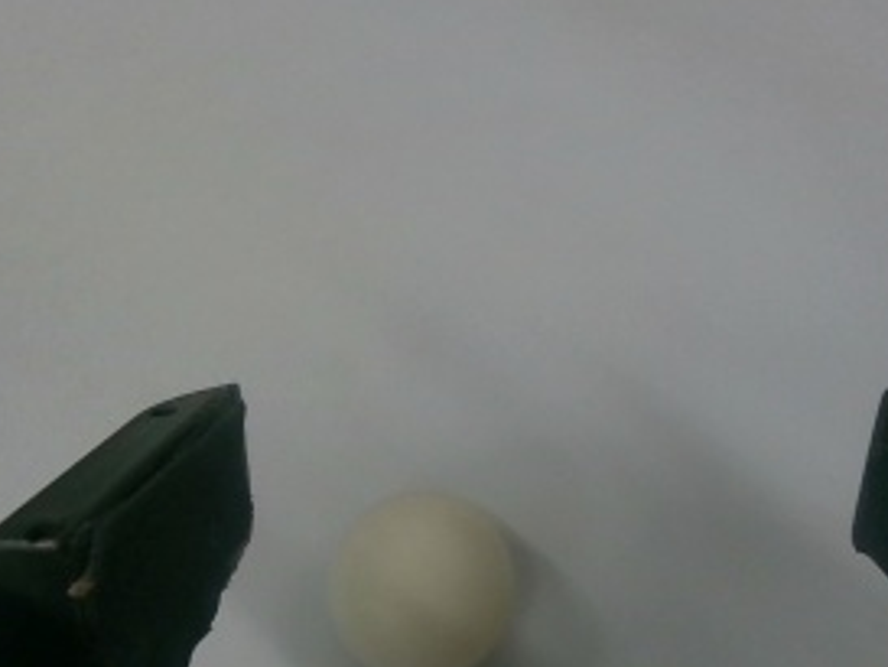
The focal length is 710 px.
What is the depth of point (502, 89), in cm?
26.9
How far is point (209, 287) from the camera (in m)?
0.22
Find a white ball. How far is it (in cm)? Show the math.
Position in the image: (421, 587)
Edge pixels: (333, 588), (512, 588)
Apparent span = 512 - 333 = 179 px
Physical span ~ 3.8 cm
Depth = focal length * physical span / apparent span = 710 * 3.8 / 179 = 15.1 cm
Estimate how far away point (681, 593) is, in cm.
17.8
